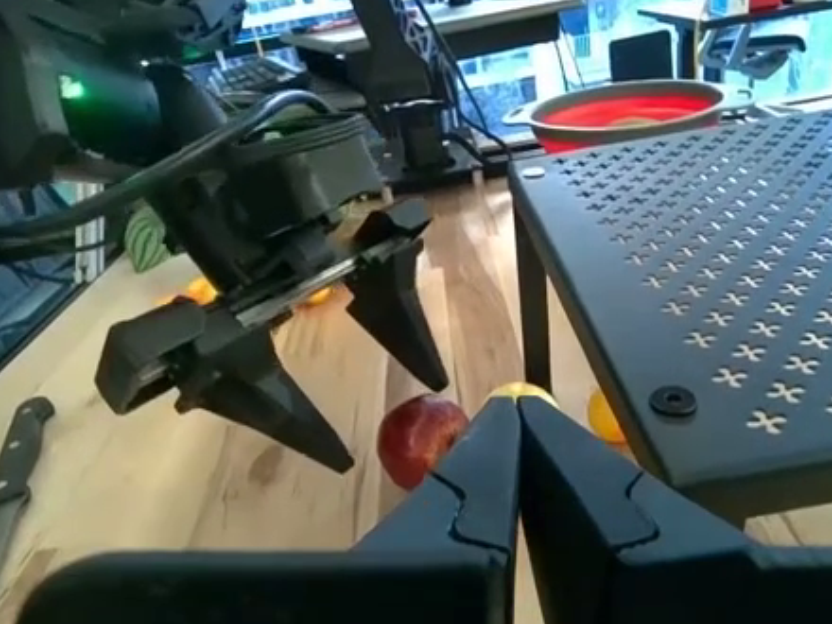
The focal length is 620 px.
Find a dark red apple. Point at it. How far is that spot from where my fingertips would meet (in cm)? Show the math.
Where the fingertips would meet: at (527, 419), depth: about 10.9 cm
Dark red apple: at (422, 428), depth: about 28.8 cm
Forward = object depth - fingertip depth = 28.8 - 10.9 = 17.9 cm
Right of the fingertips: about -3.2 cm
Down from the fingertips: about 3.5 cm
Distance = sqrt(forward^2 + right^2 + down^2) = sqrt(17.9^2 + (-3.2)^2 + 3.5^2) = 18.5 cm
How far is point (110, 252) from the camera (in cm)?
72.6
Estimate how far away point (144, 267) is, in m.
0.554
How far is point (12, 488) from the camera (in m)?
0.349
